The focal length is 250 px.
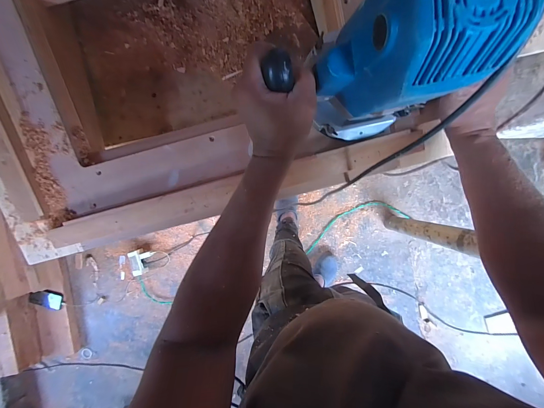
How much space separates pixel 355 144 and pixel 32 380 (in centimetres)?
204.3

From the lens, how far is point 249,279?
301 mm

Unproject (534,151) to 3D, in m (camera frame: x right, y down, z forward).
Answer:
(1.279, -0.255, 1.215)

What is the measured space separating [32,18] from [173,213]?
343mm

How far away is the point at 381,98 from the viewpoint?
0.22m

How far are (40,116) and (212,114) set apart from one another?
0.26m

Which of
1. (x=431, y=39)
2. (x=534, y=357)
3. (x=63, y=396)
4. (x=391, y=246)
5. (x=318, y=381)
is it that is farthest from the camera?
(x=63, y=396)

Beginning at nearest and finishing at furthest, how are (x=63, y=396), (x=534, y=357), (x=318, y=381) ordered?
1. (x=318, y=381)
2. (x=534, y=357)
3. (x=63, y=396)

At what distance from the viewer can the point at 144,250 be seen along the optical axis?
135.1 centimetres

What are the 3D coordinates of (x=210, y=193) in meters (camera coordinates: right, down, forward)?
(-0.097, -0.016, 0.392)

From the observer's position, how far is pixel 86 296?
1.37 m

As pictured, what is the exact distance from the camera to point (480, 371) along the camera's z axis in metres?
1.29

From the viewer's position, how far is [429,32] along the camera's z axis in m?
0.15

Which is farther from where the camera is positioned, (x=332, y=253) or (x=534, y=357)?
(x=332, y=253)

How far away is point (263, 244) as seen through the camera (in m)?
0.31

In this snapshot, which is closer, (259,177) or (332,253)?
(259,177)

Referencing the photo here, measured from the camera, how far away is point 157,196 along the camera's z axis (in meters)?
0.40

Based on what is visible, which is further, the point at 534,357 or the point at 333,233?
the point at 333,233

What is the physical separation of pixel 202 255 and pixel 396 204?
3.976ft

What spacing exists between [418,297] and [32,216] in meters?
1.52

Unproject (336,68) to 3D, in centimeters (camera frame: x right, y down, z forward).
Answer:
(5.9, -12.4, 22.9)

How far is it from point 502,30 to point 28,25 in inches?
22.02

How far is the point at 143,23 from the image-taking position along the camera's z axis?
1.470 ft
